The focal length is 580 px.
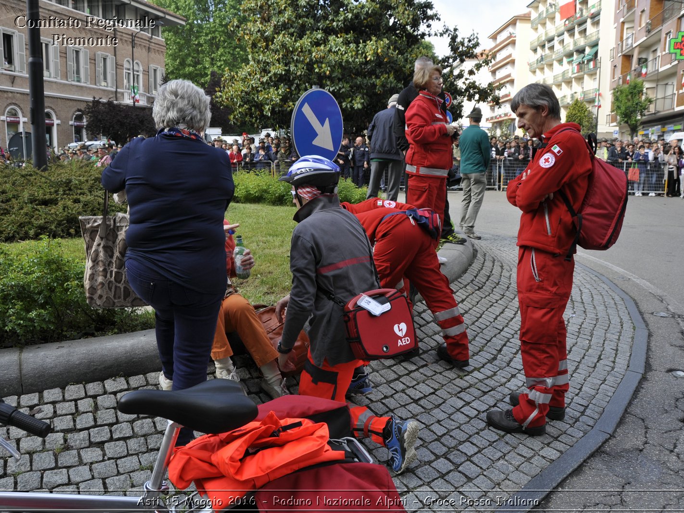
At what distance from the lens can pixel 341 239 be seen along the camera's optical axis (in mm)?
3555

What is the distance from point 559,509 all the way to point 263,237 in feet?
18.5

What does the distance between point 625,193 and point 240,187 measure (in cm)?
1045

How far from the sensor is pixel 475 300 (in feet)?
22.2

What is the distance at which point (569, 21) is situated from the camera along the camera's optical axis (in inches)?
2898

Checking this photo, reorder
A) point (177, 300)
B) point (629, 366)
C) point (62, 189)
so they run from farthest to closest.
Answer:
point (62, 189) > point (629, 366) > point (177, 300)

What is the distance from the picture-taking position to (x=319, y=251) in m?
3.51

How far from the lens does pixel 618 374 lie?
5.35 metres

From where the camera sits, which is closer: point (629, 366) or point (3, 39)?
point (629, 366)

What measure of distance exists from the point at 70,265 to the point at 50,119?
42.0 meters

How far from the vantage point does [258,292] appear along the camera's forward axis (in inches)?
227

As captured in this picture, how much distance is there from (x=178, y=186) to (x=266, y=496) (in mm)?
1729

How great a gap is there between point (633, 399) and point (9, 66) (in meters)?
41.7

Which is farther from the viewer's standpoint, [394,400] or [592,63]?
[592,63]

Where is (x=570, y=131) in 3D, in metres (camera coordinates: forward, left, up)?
(3.86, -1.53, 0.83)

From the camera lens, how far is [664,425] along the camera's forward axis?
14.4ft

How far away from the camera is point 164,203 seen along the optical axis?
3.00 m

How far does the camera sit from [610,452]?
399cm

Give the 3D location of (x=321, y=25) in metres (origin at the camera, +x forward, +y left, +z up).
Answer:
(17.28, 0.61, 6.90)

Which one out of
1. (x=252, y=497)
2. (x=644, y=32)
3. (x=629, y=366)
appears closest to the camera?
(x=252, y=497)

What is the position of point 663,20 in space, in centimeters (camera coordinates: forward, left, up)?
(4382, -2432, 1789)

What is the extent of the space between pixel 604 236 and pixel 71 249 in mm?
5895

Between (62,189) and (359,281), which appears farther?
(62,189)
